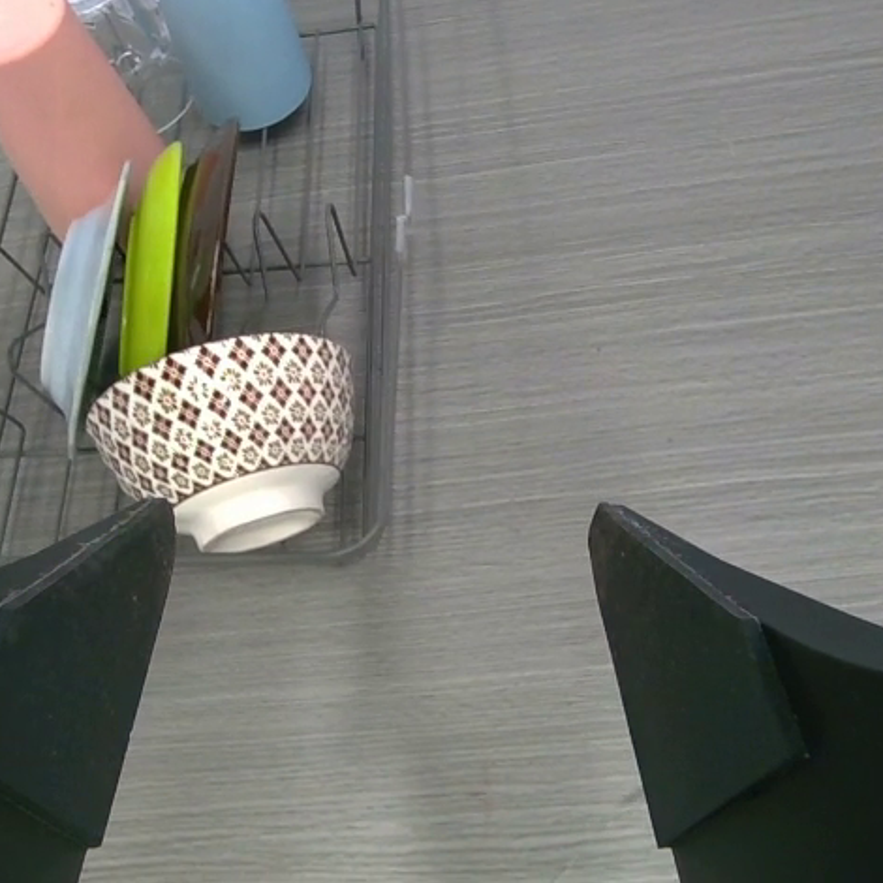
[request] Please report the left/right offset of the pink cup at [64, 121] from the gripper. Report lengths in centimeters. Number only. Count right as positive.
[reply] -15.7
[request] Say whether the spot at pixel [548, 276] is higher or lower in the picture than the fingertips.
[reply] Higher
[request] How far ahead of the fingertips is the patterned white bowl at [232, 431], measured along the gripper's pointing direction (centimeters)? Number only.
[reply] 9.3
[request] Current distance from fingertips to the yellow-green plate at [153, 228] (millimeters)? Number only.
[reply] 202
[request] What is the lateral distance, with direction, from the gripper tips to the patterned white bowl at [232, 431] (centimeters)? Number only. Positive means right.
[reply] -5.7
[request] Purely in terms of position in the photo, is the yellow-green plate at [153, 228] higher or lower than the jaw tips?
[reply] Higher
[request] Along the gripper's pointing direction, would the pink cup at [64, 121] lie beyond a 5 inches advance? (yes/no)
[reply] Yes
